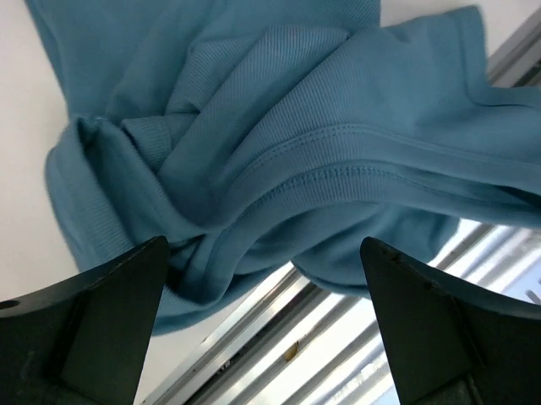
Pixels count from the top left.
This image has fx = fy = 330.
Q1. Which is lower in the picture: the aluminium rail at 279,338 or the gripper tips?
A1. the aluminium rail at 279,338

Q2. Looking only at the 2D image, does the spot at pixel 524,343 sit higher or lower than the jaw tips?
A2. lower

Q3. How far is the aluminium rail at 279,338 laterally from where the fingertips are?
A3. 0.7 centimetres to the right

